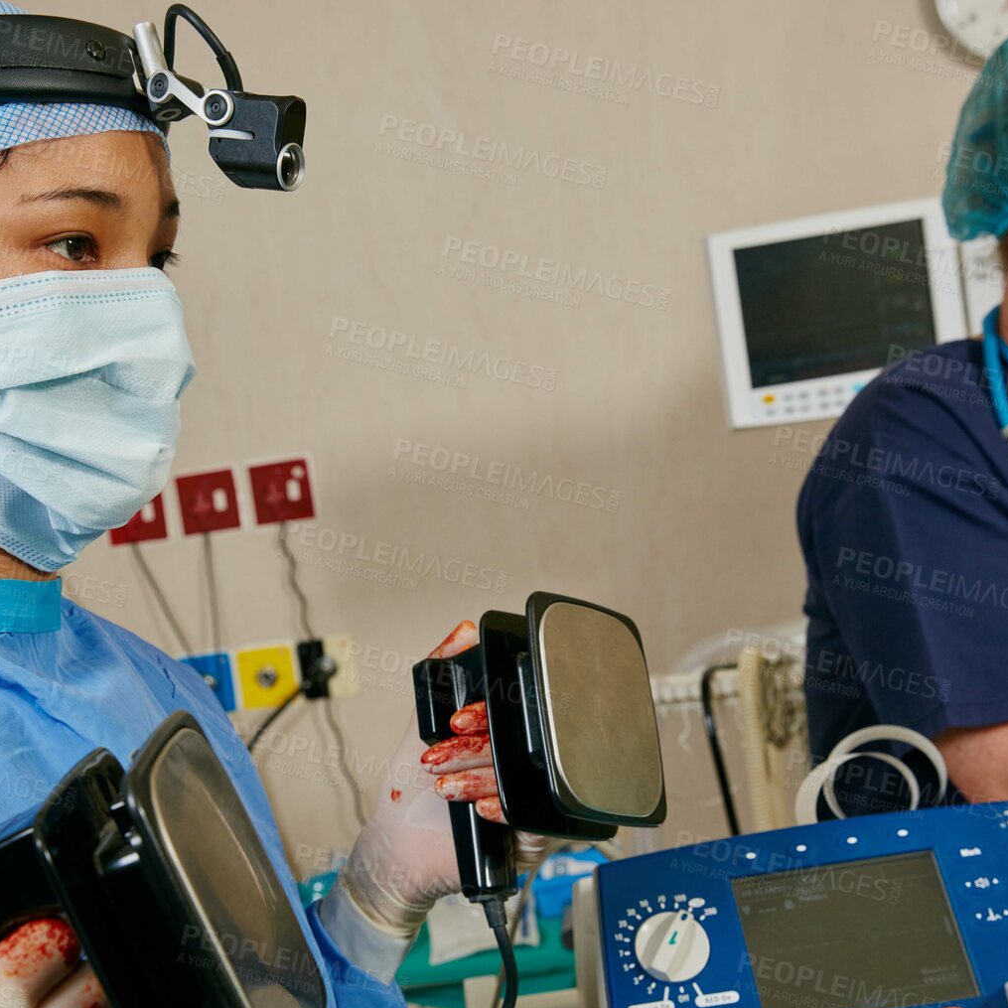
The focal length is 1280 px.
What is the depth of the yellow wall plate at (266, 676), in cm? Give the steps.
Opposite edges: (262, 645), (271, 708)
True size ~ 11.7 cm
Size in the image = sqrt((271 - 262)**2 + (708 - 645)**2) = 64 px
Depth = focal length * true size / size in the image = 1280 * 11.7 / 64 = 234.0 cm
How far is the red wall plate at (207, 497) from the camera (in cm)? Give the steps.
Opposite edges: (201, 472), (211, 532)
True size ~ 11.4 cm
Size in the image = sqrt((211 - 201)**2 + (532 - 472)**2) = 61 px
Depth = focal length * true size / size in the image = 1280 * 11.4 / 61 = 239.2 cm
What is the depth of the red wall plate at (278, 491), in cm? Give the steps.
Opposite edges: (276, 461), (285, 522)
True size ~ 11.5 cm
Size in the image = sqrt((285 - 276)**2 + (522 - 461)**2) = 62 px
Depth = focal length * true size / size in the image = 1280 * 11.5 / 62 = 237.4 cm
